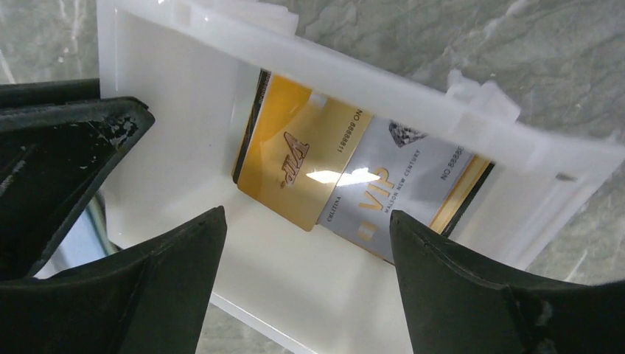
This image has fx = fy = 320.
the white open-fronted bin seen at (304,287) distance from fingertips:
4.2 cm.
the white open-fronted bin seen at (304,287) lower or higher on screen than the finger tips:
Lower.
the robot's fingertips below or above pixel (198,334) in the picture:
Above.
